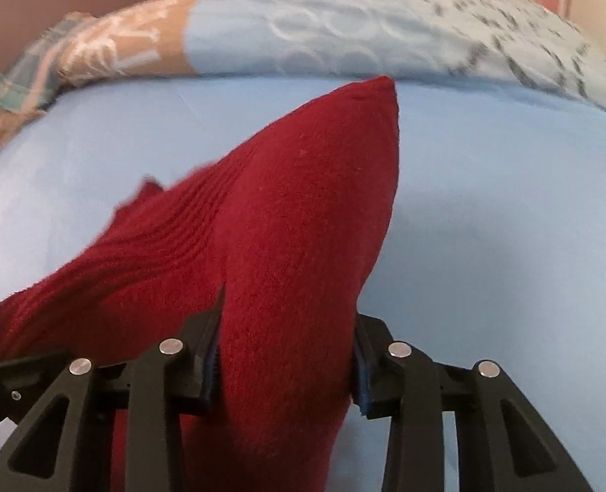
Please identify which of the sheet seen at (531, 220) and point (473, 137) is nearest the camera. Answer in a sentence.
The sheet seen at (531, 220) is nearer the lens.
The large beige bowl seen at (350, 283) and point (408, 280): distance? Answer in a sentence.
The camera can't see the large beige bowl from here.
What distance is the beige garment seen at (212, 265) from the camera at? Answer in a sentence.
I can't tell, because I don't see any beige garment.
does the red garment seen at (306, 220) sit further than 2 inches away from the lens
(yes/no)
Yes
